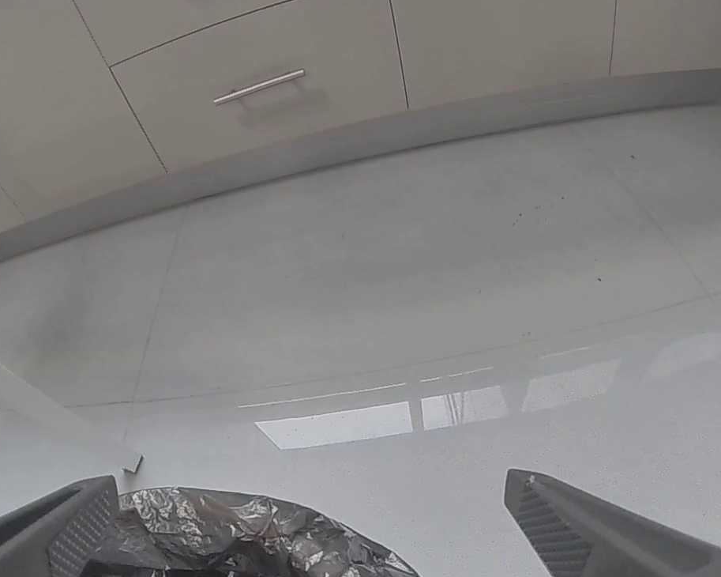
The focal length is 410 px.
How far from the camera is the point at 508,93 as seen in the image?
69.6 centimetres

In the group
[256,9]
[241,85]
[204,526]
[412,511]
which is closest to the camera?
[204,526]

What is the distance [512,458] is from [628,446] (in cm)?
12.7

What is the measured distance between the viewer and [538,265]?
55.2 cm

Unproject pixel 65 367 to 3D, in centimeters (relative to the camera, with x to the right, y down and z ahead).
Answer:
(-49.4, 13.9, 57.4)

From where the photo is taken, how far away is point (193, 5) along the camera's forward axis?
1.574 ft

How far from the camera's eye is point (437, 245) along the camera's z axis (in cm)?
60.8

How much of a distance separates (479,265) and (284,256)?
0.303 m

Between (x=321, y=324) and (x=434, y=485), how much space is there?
0.253m

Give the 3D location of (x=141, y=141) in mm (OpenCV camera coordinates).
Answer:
(-383, -262, 631)

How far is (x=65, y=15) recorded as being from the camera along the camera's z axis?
1.446ft

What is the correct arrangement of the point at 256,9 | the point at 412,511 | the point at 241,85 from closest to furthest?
the point at 412,511 → the point at 256,9 → the point at 241,85

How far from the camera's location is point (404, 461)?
41.7 centimetres

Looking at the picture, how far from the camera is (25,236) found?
79.7 cm

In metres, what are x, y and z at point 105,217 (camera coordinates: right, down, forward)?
(-0.573, -0.159, 0.803)

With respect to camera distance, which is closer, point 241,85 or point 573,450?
point 573,450

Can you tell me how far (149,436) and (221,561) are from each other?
373mm

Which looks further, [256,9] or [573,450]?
[256,9]

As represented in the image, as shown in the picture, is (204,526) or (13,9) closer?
(204,526)

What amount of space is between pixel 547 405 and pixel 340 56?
55.6 cm

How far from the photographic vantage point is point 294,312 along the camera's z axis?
574mm

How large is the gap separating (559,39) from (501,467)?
638mm

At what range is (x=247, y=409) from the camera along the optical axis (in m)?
0.485
